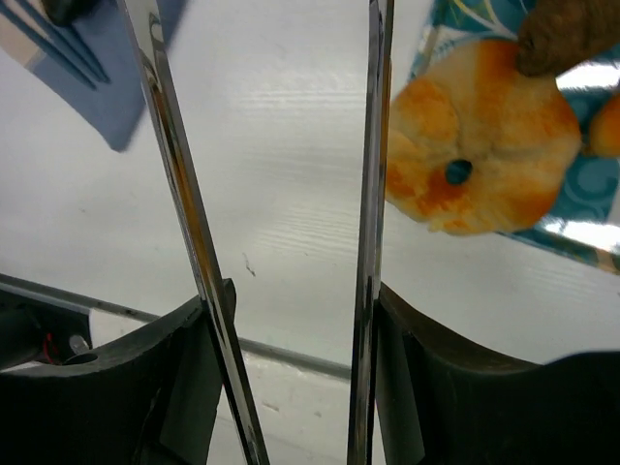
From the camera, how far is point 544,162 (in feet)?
0.66

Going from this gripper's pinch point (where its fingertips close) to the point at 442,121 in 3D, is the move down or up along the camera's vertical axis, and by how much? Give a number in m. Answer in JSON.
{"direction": "up", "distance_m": 0.079}

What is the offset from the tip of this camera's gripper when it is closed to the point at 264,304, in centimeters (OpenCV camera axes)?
(-3.6, 4.2, 19.1)

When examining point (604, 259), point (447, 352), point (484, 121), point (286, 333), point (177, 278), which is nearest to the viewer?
point (447, 352)

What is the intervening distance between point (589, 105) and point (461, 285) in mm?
134

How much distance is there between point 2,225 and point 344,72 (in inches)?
17.68

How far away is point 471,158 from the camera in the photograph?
0.21 metres

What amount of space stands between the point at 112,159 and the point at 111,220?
0.204ft

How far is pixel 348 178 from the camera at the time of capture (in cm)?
28.3

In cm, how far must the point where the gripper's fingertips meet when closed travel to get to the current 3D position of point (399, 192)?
10.8

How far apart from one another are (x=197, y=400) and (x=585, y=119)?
0.25m

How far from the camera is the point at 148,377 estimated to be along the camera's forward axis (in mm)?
70

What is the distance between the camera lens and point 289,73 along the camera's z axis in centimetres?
28.0

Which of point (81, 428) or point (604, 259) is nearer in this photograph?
point (81, 428)

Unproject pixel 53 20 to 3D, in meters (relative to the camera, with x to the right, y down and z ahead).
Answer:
(-0.202, -0.168, 0.296)

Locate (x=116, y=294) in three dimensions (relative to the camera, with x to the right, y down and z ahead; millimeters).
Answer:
(-210, 63, 410)

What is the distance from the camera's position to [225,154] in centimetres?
31.7

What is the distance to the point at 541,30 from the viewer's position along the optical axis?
166 millimetres

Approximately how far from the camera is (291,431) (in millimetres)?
366

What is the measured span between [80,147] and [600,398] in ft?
1.43

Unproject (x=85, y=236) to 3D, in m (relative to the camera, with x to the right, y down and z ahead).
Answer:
(-0.241, 0.002, 0.405)

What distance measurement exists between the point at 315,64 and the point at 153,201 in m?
0.20

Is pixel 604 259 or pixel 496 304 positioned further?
pixel 496 304

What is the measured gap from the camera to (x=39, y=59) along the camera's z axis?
13.93 inches

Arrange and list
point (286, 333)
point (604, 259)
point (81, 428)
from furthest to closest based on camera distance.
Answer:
1. point (286, 333)
2. point (604, 259)
3. point (81, 428)

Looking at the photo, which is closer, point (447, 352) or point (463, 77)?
point (447, 352)

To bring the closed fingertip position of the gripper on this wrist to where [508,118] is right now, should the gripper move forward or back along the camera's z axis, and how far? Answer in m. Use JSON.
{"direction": "forward", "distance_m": 0.042}
